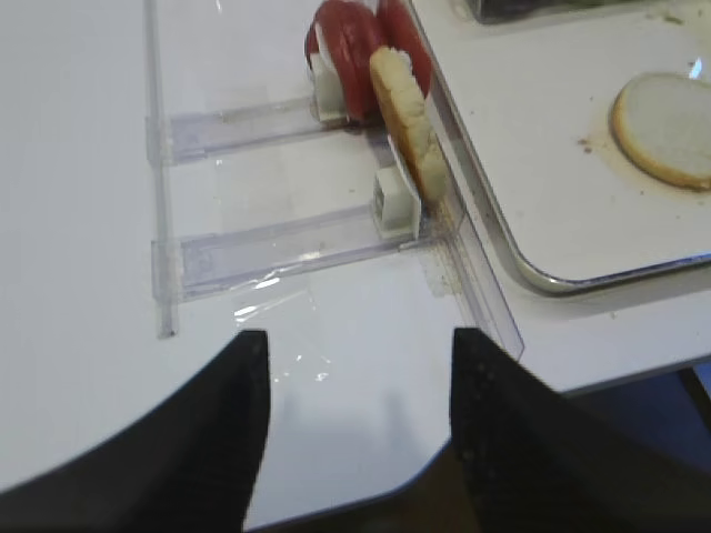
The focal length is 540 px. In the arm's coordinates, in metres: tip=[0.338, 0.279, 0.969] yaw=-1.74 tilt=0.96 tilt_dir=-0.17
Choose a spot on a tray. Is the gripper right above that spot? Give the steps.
Tray: at (534, 83)
Where the gripper would land: (356, 492)
Gap right in the picture: about 0.128 m
Gap up in the picture: about 0.264 m
Picture right, in the arm's axes = (cos(yaw), sin(yaw)) = (cos(-1.74), sin(-1.74)) = (-0.168, -0.986)
Picture up, in the arm's axes = (-sin(yaw), cos(yaw)) = (0.986, -0.168)
Move = gap right * picture right + gap up * picture up = 0.128 * (-0.168, -0.986) + 0.264 * (0.986, -0.168) = (0.239, -0.171) m
Goal = tip + move = (0.338, 0.279) + (0.239, -0.171) = (0.577, 0.108) m
Length of the move = sqrt(0.239^2 + (-0.171)^2) = 0.294 m
Lined up (within 0.02 m)? 0.294 >= 0.02, so no
